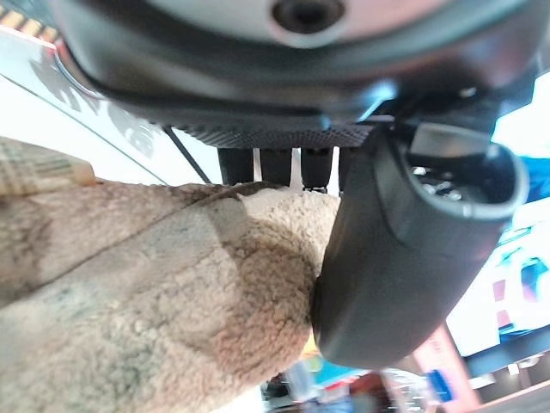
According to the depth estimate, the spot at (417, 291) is 66 mm from the camera.
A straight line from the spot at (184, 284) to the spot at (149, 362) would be 21 mm long.
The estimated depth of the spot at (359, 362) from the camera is 86 mm.
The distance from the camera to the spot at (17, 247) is 69 mm.
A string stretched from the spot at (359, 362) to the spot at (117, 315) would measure 75 mm.
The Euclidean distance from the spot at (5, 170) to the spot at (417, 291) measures 115 mm.
